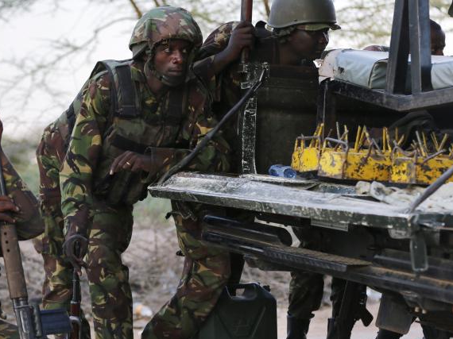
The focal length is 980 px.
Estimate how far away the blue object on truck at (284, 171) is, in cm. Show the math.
Edges: (268, 169), (296, 173)
Real size ≈ 13.9 cm
Apparent size = √((296 - 268)² + (173 - 169)²) = 28 px
Depth = focal length × real size / apparent size = 980 × 13.9 / 28 = 486.5 cm
